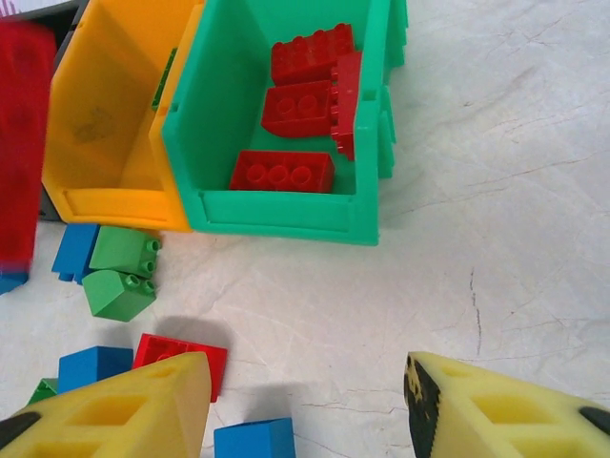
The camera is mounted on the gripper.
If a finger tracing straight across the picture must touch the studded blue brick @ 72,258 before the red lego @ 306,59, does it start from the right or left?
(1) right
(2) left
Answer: (2) left
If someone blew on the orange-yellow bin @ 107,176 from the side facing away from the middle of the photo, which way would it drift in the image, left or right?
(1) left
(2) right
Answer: (2) right
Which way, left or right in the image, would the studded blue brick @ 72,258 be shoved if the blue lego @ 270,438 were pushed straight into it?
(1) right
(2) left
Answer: (2) left
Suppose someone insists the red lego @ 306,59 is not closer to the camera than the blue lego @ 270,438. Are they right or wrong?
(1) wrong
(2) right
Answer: (2) right
